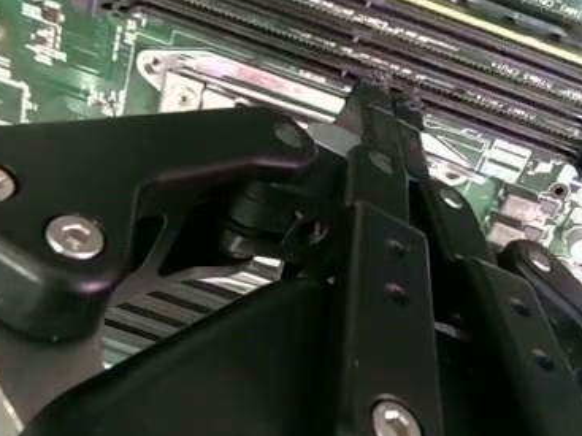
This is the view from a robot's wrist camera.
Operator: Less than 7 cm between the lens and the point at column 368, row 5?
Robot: No.
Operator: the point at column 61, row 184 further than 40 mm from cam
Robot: Yes.
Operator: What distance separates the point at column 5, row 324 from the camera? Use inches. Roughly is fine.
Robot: 3
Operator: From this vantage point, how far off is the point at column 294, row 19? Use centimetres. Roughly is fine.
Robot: 17
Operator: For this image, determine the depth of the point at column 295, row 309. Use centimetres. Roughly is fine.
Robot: 8
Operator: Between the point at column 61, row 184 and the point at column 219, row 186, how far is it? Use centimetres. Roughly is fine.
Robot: 3
